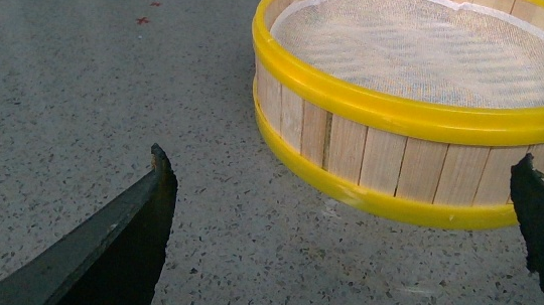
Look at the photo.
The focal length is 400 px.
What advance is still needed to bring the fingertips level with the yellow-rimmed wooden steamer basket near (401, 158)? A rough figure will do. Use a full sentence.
Projected onto the approach axis, the distance from the fingertips to the yellow-rimmed wooden steamer basket near (401, 158) comes to 6 centimeters.

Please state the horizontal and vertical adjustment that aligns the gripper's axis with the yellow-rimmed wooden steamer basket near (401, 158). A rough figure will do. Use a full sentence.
The in-plane displacement from the gripper axis to the yellow-rimmed wooden steamer basket near (401, 158) amounts to 4 centimeters right and 5 centimeters down.

